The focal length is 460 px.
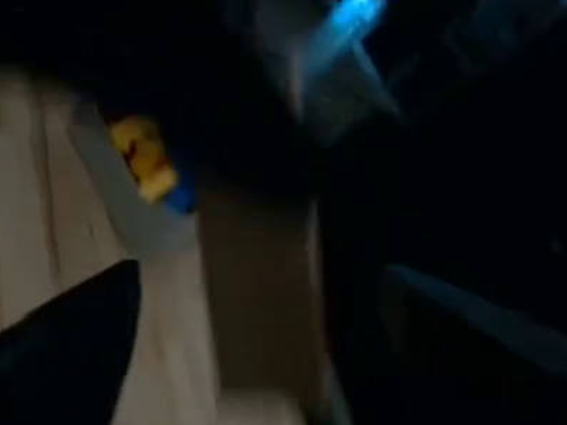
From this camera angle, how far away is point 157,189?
1.430 feet

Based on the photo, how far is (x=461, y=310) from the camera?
0.09 meters

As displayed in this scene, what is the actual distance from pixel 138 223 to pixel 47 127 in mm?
149

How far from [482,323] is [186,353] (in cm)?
39.3

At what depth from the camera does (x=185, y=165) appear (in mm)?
91

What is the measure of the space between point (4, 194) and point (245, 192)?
14.55 inches

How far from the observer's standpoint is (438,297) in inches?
3.57

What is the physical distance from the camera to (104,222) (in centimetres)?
44.1

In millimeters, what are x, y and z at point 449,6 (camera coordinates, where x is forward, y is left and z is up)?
(3590, -1227, 1545)

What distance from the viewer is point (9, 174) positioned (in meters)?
0.39

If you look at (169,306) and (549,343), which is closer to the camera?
(549,343)

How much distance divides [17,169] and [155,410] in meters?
0.25

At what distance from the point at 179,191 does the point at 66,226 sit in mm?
114

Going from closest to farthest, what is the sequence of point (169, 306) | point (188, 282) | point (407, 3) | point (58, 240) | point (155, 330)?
point (58, 240) < point (155, 330) < point (169, 306) < point (188, 282) < point (407, 3)

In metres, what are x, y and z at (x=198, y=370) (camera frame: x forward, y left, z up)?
(0.432, 0.082, -0.149)

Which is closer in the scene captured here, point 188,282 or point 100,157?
point 100,157

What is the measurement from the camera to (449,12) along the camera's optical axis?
3584mm

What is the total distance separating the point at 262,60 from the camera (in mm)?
84

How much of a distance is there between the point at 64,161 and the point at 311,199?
42.2 cm

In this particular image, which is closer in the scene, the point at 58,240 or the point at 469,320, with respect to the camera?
the point at 469,320

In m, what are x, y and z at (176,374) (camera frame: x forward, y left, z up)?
(0.412, 0.097, -0.147)

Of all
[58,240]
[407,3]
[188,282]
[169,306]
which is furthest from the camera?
[407,3]

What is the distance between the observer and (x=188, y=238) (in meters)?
0.48
